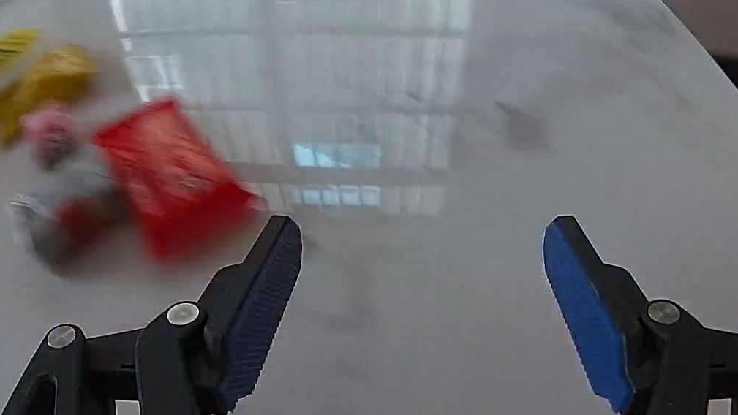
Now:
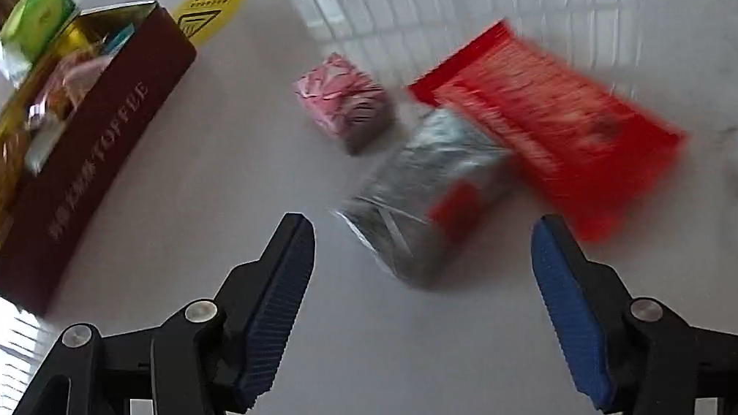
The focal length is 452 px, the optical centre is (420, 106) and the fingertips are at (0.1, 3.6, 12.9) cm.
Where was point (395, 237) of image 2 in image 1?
[33, 228]
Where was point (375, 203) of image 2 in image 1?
[32, 203]
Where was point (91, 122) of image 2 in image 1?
out of view
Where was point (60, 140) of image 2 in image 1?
out of view
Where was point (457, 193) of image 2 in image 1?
[76, 205]
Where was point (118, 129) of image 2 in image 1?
out of view
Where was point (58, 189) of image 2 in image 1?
out of view
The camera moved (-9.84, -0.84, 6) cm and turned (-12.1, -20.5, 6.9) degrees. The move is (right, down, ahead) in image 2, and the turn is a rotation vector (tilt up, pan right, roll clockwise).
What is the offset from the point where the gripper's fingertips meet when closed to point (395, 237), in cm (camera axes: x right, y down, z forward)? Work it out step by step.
In image 1: (33, 228)
Lens distortion: too large to triangulate
Depth ≈ 14.5 cm
Right of the camera ≈ -0.8 cm
Down from the camera ≈ 4.4 cm
Offset = (right, down, depth) - fingertips = (-0.8, 4.4, 14.5) - (0.1, 3.6, 12.9) = (-0.9, 0.8, 1.6) cm
Between the fingers? maybe
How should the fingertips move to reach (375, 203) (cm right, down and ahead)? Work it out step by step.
In image 1: (32, 203)
Lens distortion: too large to triangulate
Depth ≈ 15.4 cm
Right of the camera = (x - centre x) × depth / focal length = (375 - 420) × 15.4 / 452 = -1.5 cm
Down from the camera = (y - centre y) × depth / focal length = (203 - 106) × 15.4 / 452 = 3.3 cm
Offset = (right, down, depth) - fingertips = (-1.5, 3.3, 15.4) - (0.1, 3.6, 12.9) = (-1.6, -0.3, 2.5) cm
Between the fingers? no
